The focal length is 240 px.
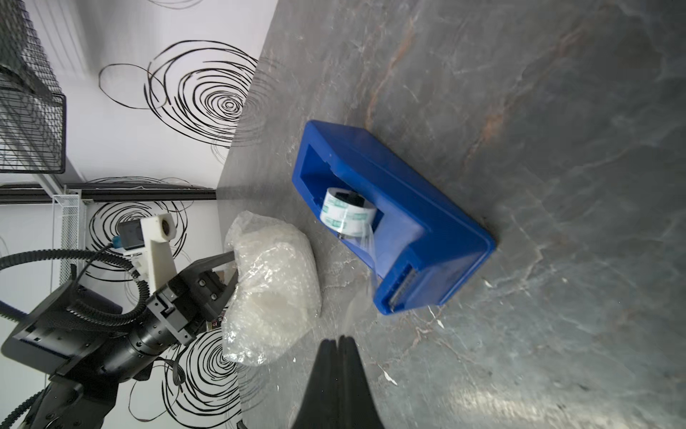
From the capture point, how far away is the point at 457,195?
0.166 metres

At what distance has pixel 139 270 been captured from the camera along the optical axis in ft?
0.932

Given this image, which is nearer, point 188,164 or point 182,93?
point 182,93

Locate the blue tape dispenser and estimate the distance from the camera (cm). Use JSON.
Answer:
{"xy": [401, 229], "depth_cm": 14.3}

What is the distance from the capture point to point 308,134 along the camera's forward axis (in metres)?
0.196

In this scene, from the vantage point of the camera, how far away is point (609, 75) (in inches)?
4.24

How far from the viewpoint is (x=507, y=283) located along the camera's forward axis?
14.4 cm

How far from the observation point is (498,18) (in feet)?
0.463

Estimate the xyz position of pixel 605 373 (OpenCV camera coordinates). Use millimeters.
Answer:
(127, 70, 113)

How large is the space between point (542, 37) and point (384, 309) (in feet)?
0.523

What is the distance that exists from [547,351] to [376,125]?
19.1 cm

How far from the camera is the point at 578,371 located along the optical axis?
0.120 meters

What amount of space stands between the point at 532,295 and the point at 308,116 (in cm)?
29.0

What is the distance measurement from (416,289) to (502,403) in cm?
9.4

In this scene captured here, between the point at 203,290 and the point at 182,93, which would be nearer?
the point at 203,290

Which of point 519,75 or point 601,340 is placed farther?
point 519,75

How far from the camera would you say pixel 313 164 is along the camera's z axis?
210 mm

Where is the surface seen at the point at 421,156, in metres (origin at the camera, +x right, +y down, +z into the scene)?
(0.066, -0.042, 0.187)
